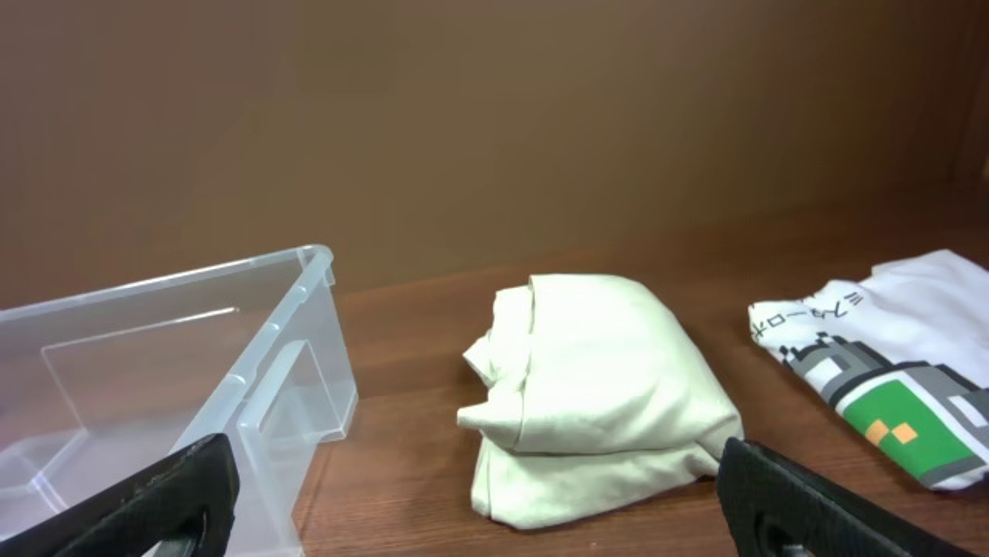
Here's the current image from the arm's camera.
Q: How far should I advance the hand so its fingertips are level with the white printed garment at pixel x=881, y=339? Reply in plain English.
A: Only counting the approach direction, the white printed garment at pixel x=881, y=339 is forward of the fingertip plane by 8.4 inches.
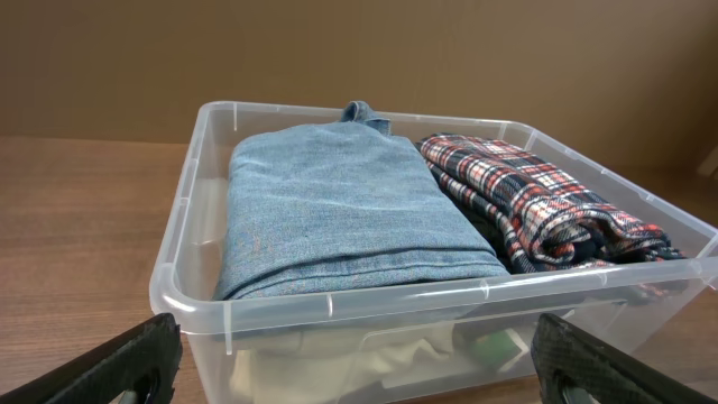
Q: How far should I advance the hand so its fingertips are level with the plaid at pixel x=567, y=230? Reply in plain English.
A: Only counting the approach direction, the plaid at pixel x=567, y=230 is forward of the fingertip plane by 5.5 inches.
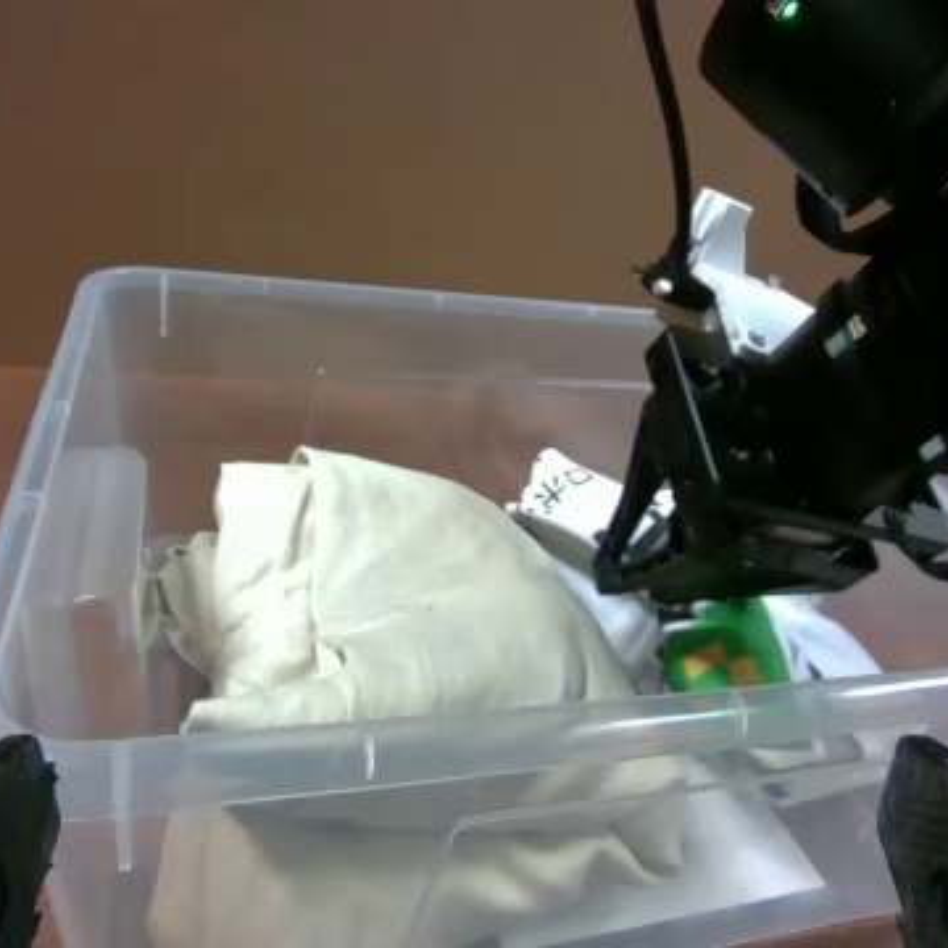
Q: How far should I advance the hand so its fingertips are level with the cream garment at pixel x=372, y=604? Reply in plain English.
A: Only counting the approach direction, the cream garment at pixel x=372, y=604 is forward of the fingertip plane by 6.8 inches.
